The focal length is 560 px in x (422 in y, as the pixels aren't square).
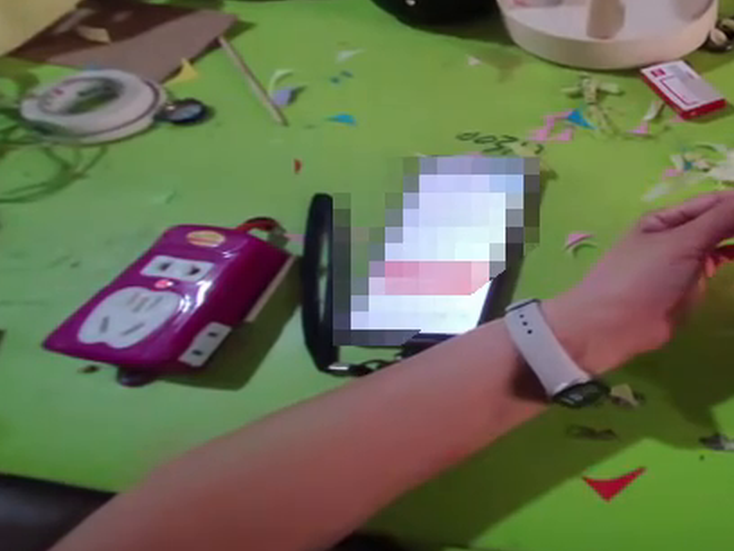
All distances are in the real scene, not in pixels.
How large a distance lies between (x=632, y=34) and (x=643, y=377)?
34.3cm

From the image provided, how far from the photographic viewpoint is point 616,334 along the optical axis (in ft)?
0.810

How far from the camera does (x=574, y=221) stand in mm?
365

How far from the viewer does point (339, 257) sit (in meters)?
0.412

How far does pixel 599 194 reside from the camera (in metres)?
0.369

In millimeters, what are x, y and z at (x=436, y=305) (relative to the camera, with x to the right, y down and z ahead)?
(34, 24, 371)

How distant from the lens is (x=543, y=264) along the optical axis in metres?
0.361

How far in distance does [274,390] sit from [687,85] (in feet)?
1.204

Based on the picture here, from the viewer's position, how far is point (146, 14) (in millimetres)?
609

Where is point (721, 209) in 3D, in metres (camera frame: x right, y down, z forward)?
(0.147, -0.037, 0.230)

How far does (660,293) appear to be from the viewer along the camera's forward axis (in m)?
0.239

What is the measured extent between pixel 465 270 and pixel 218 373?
5.52 inches

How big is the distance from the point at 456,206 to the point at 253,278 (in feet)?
0.397

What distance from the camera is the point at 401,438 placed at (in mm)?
287

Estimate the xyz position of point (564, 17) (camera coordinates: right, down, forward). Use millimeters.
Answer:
(130, -273, 429)

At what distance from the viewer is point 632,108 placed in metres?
0.391
